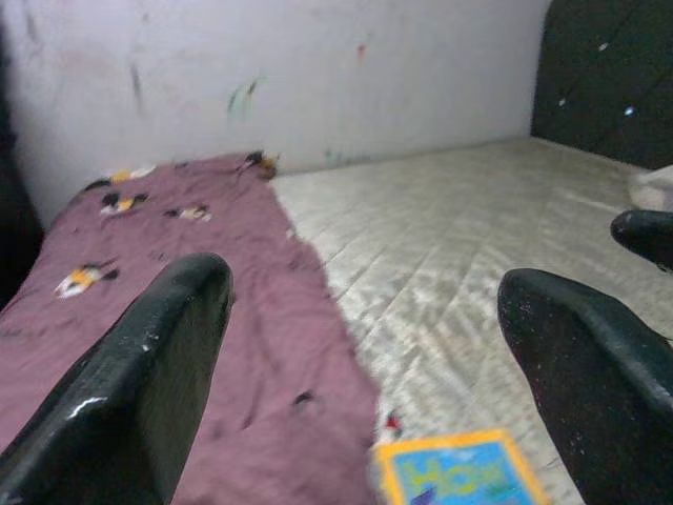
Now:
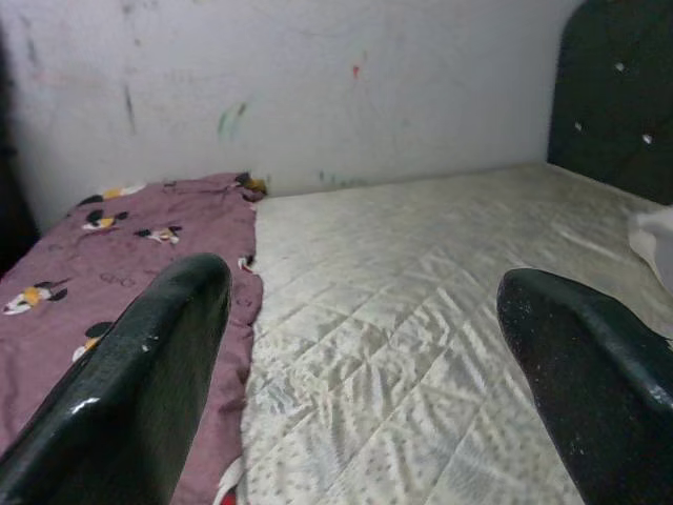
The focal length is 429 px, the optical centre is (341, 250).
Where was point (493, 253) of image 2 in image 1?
[516, 213]
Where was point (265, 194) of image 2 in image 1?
[276, 172]
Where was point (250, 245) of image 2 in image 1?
[286, 220]
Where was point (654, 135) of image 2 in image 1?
[636, 107]
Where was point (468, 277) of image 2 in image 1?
[504, 234]
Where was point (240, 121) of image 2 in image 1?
[250, 100]
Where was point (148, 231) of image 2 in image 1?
[175, 212]
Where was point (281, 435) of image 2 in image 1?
[400, 372]
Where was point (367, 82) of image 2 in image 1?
[371, 61]
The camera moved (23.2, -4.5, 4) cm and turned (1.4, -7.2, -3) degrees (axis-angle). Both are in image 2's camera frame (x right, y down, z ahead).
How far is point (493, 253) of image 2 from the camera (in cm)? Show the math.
Match in image 1: (516, 213)
Lens distortion: small
With the camera's turn undone = (516, 213) rotated by (-1.4, 7.2, 3) degrees = (584, 233)
Disparity in x = 584 − 493 = 91 px
Pixels from centre = 584 − 341 = 243 px
Depth = (focal length × move right − pixels from centre × move ahead) / disparity = (429 × 23.2 − 243 × 4) / 91 = (9952.8 − 972) / 91 = 8980.8 / 91 = 98.7 cm
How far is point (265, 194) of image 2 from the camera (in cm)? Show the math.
Match in image 1: (276, 172)
Lens distortion: small
With the camera's turn undone = (276, 172) rotated by (-1.4, 7.2, 3) degrees = (334, 182)
Disparity in x = 334 − 265 = 69 px
Pixels from centre = 334 − 341 = -7 px
Depth = (focal length × move right − pixels from centre × move ahead) / disparity = (429 × 23.2 − (-7) × 4) / 69 = (9952.8 − (-28)) / 69 = 9980.8 / 69 = 144.6 cm
